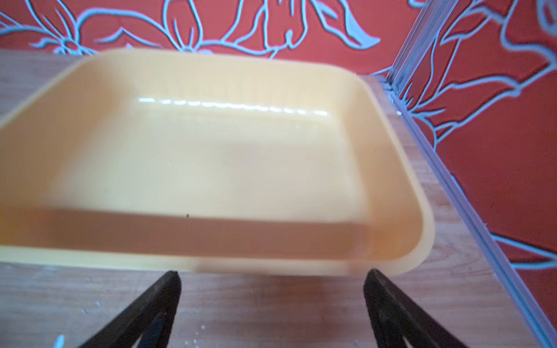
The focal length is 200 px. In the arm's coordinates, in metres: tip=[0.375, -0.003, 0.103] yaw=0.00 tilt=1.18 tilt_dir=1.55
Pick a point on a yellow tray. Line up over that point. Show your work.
Yellow tray: at (192, 162)
Where the gripper would land: (268, 310)
Error right in the image ≈ -0.098 m
Error up in the image ≈ 0.140 m
Image right, in the arm's axes = (cos(yaw), sin(yaw)) = (cos(0.00), sin(0.00)) = (1.000, 0.000)
Image up, in the arm's axes = (-sin(yaw), cos(yaw)) = (0.000, 1.000)
Move = error right × image right + error up × image up = -0.098 × (1.000, 0.000) + 0.140 × (0.000, 1.000) = (-0.098, 0.140) m
Target = tip + move = (0.375, -0.003) + (-0.098, 0.140) = (0.277, 0.137) m
Distance to move = √((-0.098)² + 0.140²) = 0.171 m
Lined up to begin with (within 0.02 m)? 0.171 ≥ 0.02, so no
